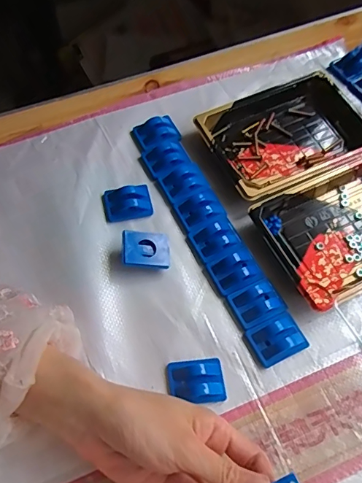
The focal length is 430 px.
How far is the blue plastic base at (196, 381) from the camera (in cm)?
34.8
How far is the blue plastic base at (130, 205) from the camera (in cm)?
41.6
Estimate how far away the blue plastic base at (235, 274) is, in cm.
38.7
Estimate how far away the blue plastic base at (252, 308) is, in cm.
37.8
